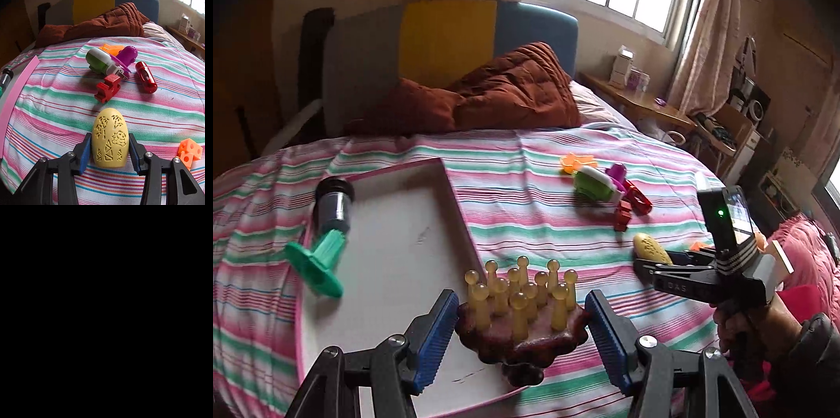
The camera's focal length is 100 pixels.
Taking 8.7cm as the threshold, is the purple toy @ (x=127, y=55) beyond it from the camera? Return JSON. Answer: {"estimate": true}
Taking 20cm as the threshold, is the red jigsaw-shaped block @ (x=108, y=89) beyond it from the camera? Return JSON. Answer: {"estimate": false}
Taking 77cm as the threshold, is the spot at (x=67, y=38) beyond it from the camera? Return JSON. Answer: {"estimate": false}
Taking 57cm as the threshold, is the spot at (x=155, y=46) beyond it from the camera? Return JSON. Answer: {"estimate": false}
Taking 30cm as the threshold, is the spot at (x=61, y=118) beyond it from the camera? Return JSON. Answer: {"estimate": false}
